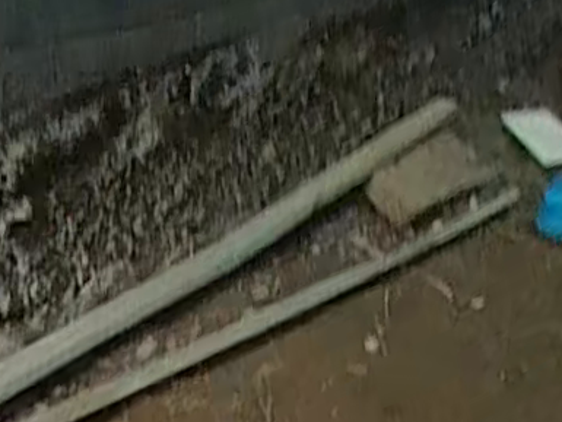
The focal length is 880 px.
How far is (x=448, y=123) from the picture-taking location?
127.4 centimetres

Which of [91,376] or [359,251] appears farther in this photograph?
[359,251]

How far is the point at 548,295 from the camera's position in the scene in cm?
106.9

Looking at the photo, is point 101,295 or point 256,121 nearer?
point 101,295

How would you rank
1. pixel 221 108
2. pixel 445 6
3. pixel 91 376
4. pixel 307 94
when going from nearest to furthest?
pixel 91 376 → pixel 221 108 → pixel 307 94 → pixel 445 6

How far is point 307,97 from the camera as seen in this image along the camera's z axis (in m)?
1.015

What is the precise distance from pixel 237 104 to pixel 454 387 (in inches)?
14.53

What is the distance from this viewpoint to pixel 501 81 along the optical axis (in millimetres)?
1361

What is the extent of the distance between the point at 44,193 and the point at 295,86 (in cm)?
32.6

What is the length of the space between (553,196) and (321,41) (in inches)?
18.28

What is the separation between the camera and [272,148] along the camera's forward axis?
102.0 cm

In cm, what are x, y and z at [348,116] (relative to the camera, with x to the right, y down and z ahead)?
(8.2, -11.7, 109.6)

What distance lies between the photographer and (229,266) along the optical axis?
3.091 ft

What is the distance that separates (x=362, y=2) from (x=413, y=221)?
0.917 ft

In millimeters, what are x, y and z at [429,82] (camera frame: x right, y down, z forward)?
(205, -177, 1238)

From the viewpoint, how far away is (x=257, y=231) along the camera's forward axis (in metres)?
0.982

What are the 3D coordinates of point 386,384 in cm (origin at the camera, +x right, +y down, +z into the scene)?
(10.7, 17.7, 89.3)

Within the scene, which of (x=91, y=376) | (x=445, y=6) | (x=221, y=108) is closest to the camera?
(x=91, y=376)

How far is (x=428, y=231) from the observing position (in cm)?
113.5

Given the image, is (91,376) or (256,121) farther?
(256,121)

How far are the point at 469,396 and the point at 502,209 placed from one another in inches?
15.82

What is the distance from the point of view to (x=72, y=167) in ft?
2.564

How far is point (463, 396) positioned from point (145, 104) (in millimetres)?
429
